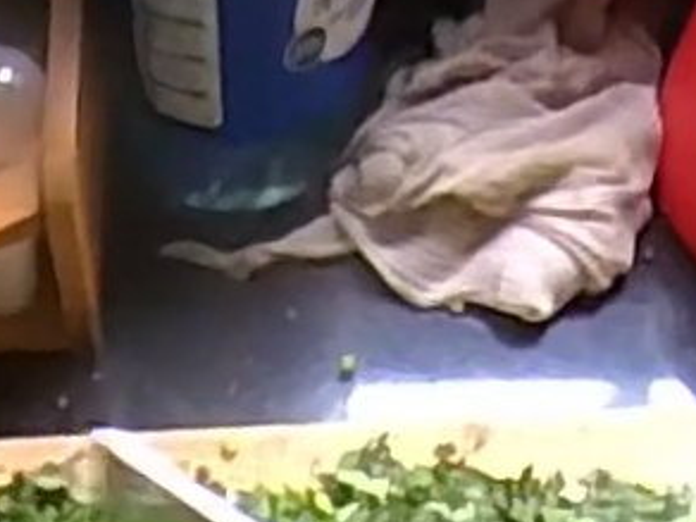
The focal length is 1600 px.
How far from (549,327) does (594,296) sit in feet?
0.07

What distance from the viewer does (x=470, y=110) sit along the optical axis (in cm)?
61.2

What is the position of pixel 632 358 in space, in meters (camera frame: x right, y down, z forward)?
(0.105, 0.036, 0.585)

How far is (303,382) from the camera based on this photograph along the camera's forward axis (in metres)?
0.58

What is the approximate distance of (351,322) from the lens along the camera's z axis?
598mm

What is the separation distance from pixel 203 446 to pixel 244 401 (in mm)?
37

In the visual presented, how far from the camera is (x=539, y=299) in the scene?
0.59 m

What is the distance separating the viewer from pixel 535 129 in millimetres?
610

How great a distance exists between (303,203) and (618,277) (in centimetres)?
14.1

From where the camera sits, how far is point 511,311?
1.938ft

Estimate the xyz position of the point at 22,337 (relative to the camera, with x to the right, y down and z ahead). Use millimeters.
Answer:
(-116, 27, 578)

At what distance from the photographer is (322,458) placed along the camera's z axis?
0.54 meters

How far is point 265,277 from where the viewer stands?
1.993 ft

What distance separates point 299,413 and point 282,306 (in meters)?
0.05

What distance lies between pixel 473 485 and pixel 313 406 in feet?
0.29

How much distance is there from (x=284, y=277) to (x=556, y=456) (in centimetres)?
12.9

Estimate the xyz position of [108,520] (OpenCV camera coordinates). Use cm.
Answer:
(-7.5, 8.2, 50.6)

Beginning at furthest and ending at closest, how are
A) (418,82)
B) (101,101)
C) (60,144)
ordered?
(418,82) > (101,101) > (60,144)

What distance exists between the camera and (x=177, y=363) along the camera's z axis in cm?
59.7

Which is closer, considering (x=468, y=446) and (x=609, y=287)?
(x=468, y=446)

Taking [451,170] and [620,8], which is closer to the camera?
[451,170]

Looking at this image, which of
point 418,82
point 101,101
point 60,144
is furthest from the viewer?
point 418,82
